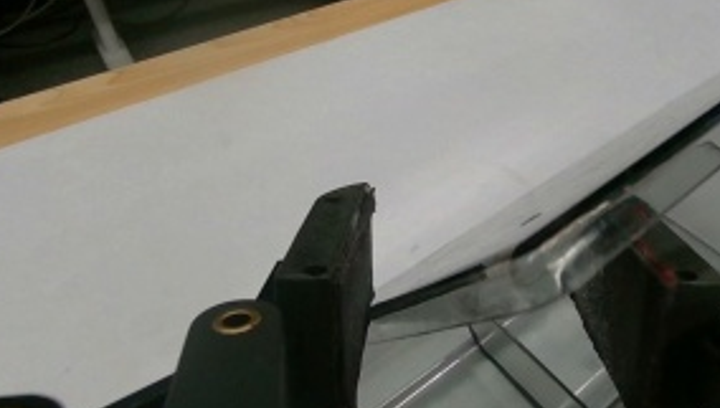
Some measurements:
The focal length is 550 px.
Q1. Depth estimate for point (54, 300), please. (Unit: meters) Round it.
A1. 0.24 meters from the camera.

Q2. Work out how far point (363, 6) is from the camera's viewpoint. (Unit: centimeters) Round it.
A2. About 44 centimeters from the camera.

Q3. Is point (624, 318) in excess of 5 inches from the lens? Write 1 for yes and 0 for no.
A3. 0

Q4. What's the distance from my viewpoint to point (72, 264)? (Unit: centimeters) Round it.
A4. Roughly 25 centimeters from the viewpoint.

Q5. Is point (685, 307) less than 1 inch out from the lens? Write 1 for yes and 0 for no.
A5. 0

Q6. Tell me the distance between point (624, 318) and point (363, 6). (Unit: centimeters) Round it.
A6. They're about 41 centimeters apart.

